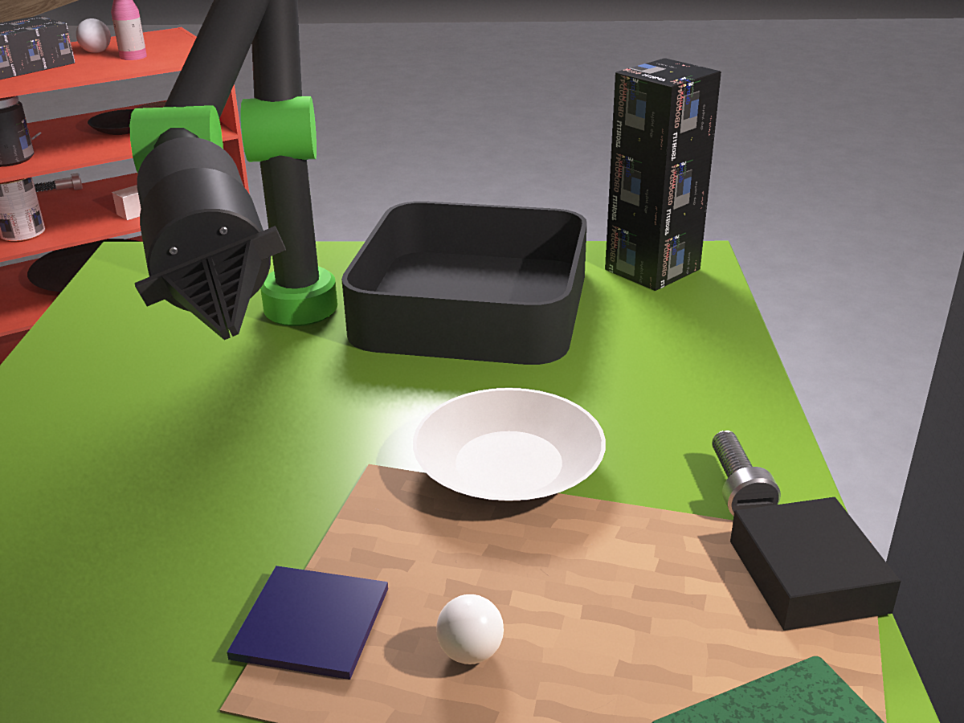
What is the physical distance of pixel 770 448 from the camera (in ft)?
2.644

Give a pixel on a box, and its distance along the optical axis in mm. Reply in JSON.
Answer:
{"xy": [813, 563], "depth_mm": 647}

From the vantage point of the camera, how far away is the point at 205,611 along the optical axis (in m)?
0.661

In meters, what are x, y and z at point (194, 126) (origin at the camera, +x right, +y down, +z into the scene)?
(-0.222, -0.181, 0.785)

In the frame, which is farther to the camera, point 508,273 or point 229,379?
point 508,273

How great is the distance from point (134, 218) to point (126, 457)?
1112 millimetres

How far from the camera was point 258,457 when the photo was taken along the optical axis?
31.71 inches

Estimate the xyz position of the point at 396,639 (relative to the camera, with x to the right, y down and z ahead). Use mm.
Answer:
(-53, 173, 636)

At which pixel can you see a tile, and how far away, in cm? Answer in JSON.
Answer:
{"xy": [309, 622], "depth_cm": 64.0}

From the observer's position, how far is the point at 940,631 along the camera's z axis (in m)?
1.220

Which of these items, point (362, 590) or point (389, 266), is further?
point (389, 266)

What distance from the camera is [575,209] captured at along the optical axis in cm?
285.9

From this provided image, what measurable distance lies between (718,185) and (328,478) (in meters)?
2.442

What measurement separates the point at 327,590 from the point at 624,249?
0.532 metres

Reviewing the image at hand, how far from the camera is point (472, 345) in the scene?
921 mm

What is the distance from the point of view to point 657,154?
975 millimetres

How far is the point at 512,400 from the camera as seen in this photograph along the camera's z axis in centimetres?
83.3

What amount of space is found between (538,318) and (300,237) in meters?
0.242

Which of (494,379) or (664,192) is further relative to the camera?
(664,192)
